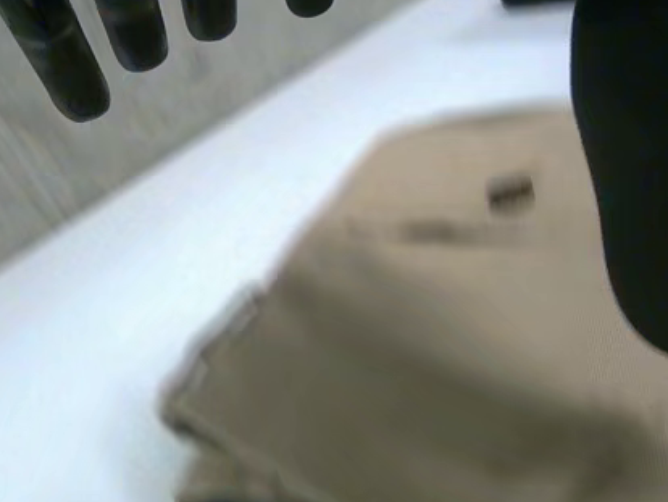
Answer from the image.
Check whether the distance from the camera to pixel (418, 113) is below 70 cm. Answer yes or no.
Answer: yes
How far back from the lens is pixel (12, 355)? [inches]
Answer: 16.3 in
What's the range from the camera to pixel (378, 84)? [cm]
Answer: 59.7 cm
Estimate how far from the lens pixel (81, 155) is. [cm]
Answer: 62.2 cm
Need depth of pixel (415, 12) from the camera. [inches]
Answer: 31.3 in
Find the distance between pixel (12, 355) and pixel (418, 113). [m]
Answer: 0.336 m
